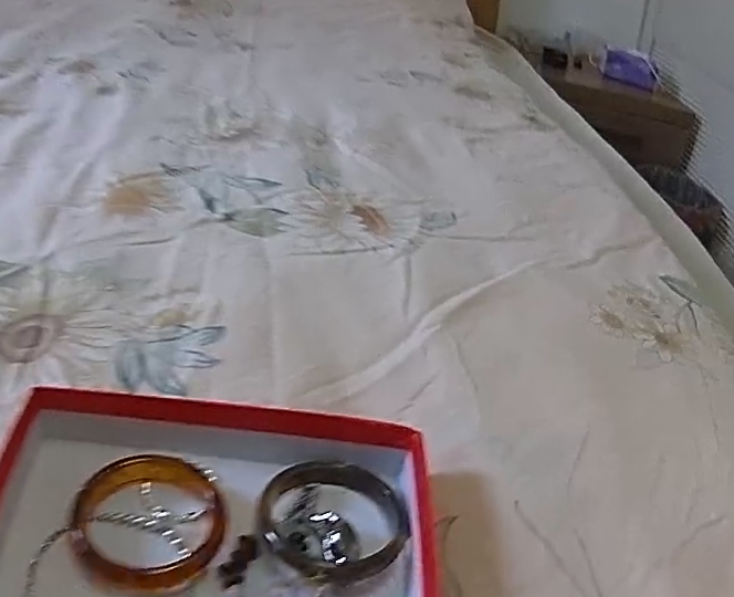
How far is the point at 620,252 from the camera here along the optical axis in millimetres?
606

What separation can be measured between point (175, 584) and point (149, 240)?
1.010 ft

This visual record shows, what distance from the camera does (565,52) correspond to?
1.75m

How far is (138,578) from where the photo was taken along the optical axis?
10.86 inches

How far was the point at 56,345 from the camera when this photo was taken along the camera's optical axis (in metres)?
0.41

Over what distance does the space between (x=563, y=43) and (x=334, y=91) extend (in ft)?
4.07

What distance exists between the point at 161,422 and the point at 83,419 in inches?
1.69

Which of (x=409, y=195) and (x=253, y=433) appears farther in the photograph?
(x=409, y=195)

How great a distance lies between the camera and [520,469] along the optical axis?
36.7 centimetres

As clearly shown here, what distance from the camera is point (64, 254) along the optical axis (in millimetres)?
491

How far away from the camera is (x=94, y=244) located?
50.6cm

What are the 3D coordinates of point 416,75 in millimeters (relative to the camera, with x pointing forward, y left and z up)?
(1033, -89, 349)

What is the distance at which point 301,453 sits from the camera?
13.80 inches

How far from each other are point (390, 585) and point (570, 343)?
9.01 inches

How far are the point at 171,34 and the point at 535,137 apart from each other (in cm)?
61.4

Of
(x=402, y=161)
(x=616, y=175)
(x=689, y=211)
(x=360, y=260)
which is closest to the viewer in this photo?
(x=360, y=260)

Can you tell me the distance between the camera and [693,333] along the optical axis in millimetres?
501

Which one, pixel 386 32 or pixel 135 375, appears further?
pixel 386 32

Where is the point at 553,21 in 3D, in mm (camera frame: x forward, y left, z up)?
(1871, -584, 831)

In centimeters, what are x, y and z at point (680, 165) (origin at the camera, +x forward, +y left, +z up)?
(170.4, -86.2, 39.2)

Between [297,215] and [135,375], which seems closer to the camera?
[135,375]

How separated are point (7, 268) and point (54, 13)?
89.2cm

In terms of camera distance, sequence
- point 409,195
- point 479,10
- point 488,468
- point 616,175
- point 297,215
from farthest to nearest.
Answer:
point 479,10, point 616,175, point 409,195, point 297,215, point 488,468
